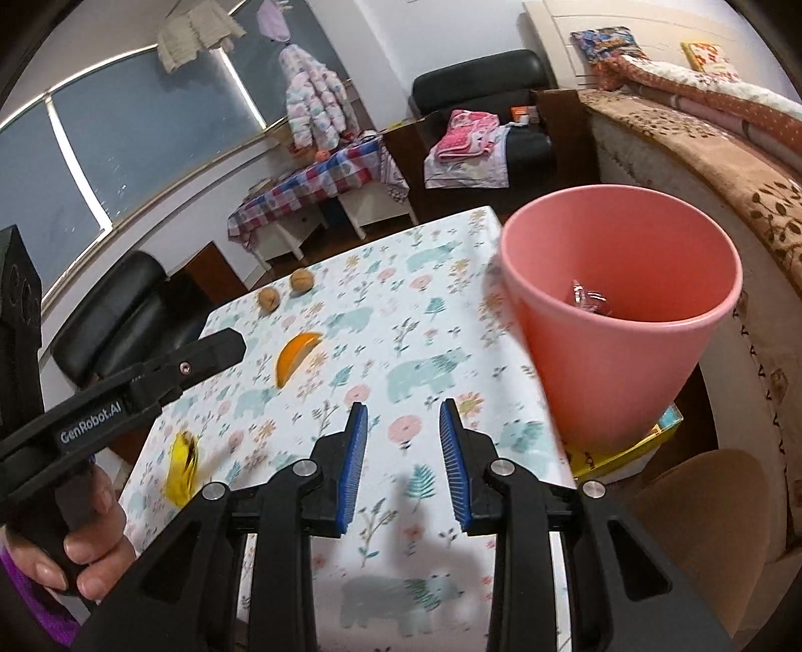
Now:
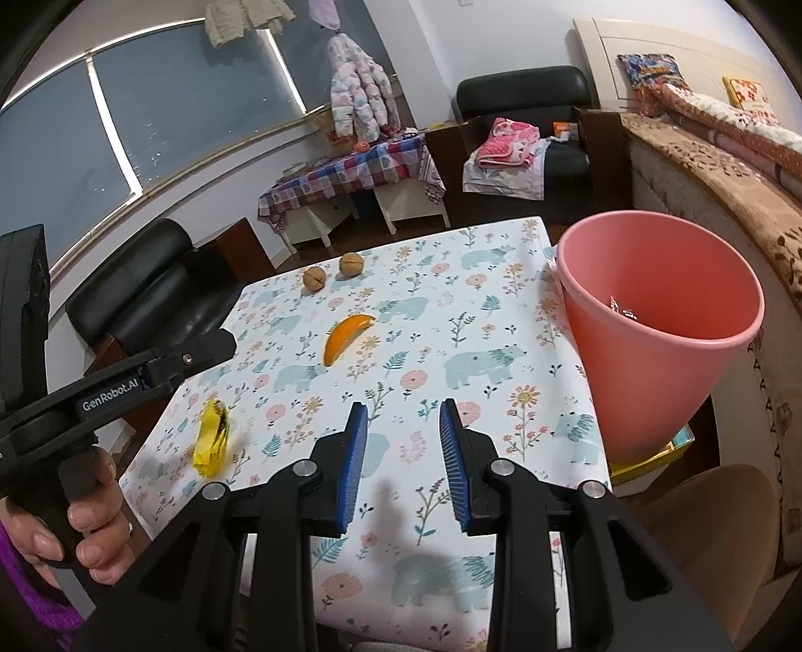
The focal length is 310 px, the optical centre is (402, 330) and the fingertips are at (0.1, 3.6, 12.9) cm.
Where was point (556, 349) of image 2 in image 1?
[500, 349]
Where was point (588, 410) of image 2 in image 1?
[536, 416]
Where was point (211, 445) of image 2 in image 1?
[181, 475]
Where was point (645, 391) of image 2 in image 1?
[610, 384]
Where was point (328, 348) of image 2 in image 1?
[279, 370]
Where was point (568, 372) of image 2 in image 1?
[512, 375]
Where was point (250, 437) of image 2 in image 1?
[215, 465]
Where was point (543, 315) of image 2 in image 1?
[487, 313]
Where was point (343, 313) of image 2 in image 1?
[295, 331]
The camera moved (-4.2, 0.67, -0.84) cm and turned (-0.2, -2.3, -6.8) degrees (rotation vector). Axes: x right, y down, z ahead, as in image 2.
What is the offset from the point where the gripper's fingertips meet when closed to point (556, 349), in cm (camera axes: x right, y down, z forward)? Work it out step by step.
In image 1: (500, 349)
Lens distortion: too large to triangulate
Estimated depth ≈ 21.5 cm
Right of the camera ≈ 11.7 cm
Down from the camera ≈ 1.4 cm
Offset = (right, down, depth) - fingertips = (11.7, 1.4, 21.5) - (0.1, 3.6, 12.9) = (11.6, -2.2, 8.6) cm
Between the fingers? no
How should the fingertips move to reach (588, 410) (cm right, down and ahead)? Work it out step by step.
In image 1: (536, 416)
Lens distortion: too large to triangulate
Estimated depth ≈ 16.9 cm
Right of the camera ≈ 12.0 cm
Down from the camera ≈ 5.1 cm
Offset = (right, down, depth) - fingertips = (12.0, 5.1, 16.9) - (0.1, 3.6, 12.9) = (11.9, 1.5, 4.0) cm
Between the fingers? no
